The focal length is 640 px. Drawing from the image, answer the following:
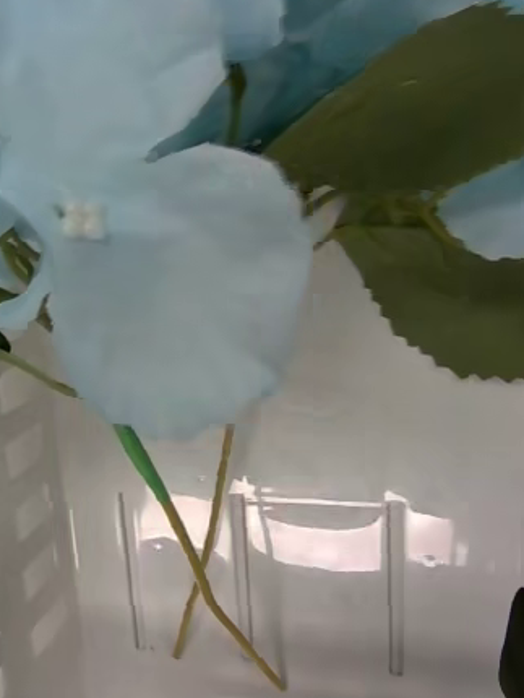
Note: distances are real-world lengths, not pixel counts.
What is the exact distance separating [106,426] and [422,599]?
139mm

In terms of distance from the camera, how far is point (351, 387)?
235mm

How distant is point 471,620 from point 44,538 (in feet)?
0.55

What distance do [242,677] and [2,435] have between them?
0.14 metres

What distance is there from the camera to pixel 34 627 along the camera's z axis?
0.25m

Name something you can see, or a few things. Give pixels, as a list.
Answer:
- blue flowers (138,132)

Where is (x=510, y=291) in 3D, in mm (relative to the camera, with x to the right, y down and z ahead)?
(80, -19, 208)

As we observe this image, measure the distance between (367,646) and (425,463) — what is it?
81 millimetres

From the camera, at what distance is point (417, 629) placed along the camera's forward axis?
256 millimetres

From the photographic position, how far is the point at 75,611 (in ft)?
0.91

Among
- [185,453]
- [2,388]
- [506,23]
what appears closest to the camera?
[506,23]

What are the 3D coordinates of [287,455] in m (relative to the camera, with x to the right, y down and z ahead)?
(0.010, 0.040, 0.246)

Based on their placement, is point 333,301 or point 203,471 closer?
point 333,301

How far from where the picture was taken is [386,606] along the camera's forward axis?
0.839ft

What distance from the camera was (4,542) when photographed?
230mm

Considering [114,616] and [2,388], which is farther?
[114,616]

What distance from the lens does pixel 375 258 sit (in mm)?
219

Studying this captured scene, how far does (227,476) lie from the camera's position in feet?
0.83
